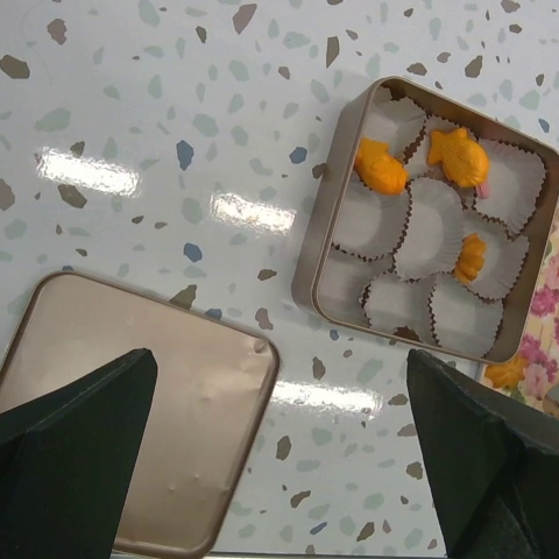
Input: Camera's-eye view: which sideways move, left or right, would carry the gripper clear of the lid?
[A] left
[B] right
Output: B
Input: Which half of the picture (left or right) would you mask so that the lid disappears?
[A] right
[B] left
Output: B
